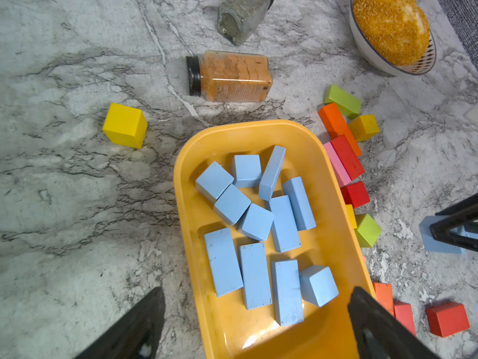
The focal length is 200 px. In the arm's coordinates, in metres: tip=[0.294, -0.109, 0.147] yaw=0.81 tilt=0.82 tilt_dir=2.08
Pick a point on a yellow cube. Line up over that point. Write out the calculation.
Yellow cube: at (125, 126)
Spot straight below the gripper: (218, 272)
Gap right in the picture ≈ -0.101 m
Gap up in the picture ≈ 0.131 m
Picture right, in the arm's axes = (cos(yaw), sin(yaw)) = (cos(0.81), sin(0.81)) = (0.689, 0.724)
Picture up, in the arm's axes = (-sin(yaw), cos(yaw)) = (-0.724, 0.689)
Move = gap right × picture right + gap up × picture up = -0.101 × (0.689, 0.724) + 0.131 × (-0.724, 0.689) = (-0.164, 0.017) m
Goal = tip + move = (0.294, -0.109) + (-0.164, 0.017) = (0.130, -0.092) m
Distance to move = √((-0.164)² + 0.017²) = 0.165 m
Already lined up (within 0.02 m)? 0.165 ≥ 0.02, so no
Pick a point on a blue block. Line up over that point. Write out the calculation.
Blue block: at (252, 252)
Spot straight below the gripper: (218, 272)
Gap right in the picture ≈ 0.037 m
Gap up in the picture ≈ 0.018 m
Picture right, in the arm's axes = (cos(yaw), sin(yaw)) = (cos(0.81), sin(0.81)) = (0.689, 0.724)
Picture up, in the arm's axes = (-sin(yaw), cos(yaw)) = (-0.724, 0.689)
Move = gap right × picture right + gap up × picture up = 0.037 × (0.689, 0.724) + 0.018 × (-0.724, 0.689) = (0.012, 0.039) m
Goal = tip + move = (0.294, -0.109) + (0.012, 0.039) = (0.306, -0.070) m
Distance to move = √(0.012² + 0.039²) = 0.041 m
Already lined up (within 0.02 m)? 0.041 ≥ 0.02, so no
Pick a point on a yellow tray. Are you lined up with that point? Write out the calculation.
Yellow tray: at (240, 333)
Spot straight below the gripper: (218, 272)
Gap right in the picture ≈ 0.028 m
Gap up in the picture ≈ -0.057 m
Picture right, in the arm's axes = (cos(yaw), sin(yaw)) = (cos(0.81), sin(0.81)) = (0.689, 0.724)
Picture up, in the arm's axes = (-sin(yaw), cos(yaw)) = (-0.724, 0.689)
Move = gap right × picture right + gap up × picture up = 0.028 × (0.689, 0.724) + (-0.057) × (-0.724, 0.689) = (0.061, -0.019) m
Goal = tip + move = (0.294, -0.109) + (0.061, -0.019) = (0.355, -0.128) m
Distance to move = √(0.061² + (-0.019)²) = 0.064 m
Lined up (within 0.02 m)? 0.064 ≥ 0.02, so no
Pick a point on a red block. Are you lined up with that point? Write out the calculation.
Red block: at (447, 318)
Spot straight below the gripper: (218, 272)
Gap right in the picture ≈ 0.319 m
Gap up in the picture ≈ -0.065 m
Picture right, in the arm's axes = (cos(yaw), sin(yaw)) = (cos(0.81), sin(0.81)) = (0.689, 0.724)
Picture up, in the arm's axes = (-sin(yaw), cos(yaw)) = (-0.724, 0.689)
Move = gap right × picture right + gap up × picture up = 0.319 × (0.689, 0.724) + (-0.065) × (-0.724, 0.689) = (0.267, 0.186) m
Goal = tip + move = (0.294, -0.109) + (0.267, 0.186) = (0.561, 0.077) m
Distance to move = √(0.267² + 0.186²) = 0.325 m
Lined up (within 0.02 m)? 0.325 ≥ 0.02, so no
